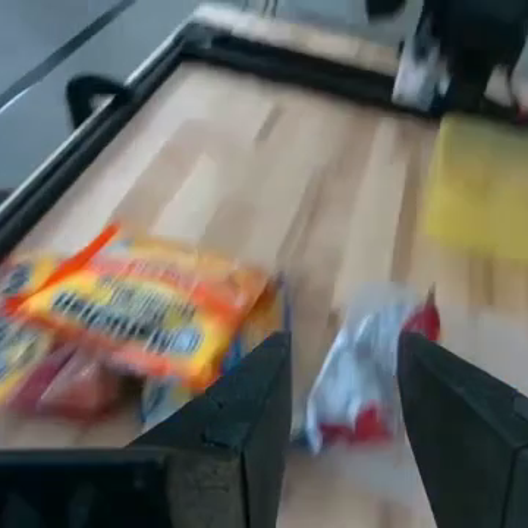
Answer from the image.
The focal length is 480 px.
- left-right and up-down from the gripper axis to the blue-yellow Maruchan packet located at (167, 395): left 0.098 meters, down 0.126 meters
- lateral move to align with the orange maruchan noodle packet located at (150, 301): left 0.108 meters
- TCP advance needed to reach the blue-yellow Maruchan packet located at (167, 395): 0.163 meters
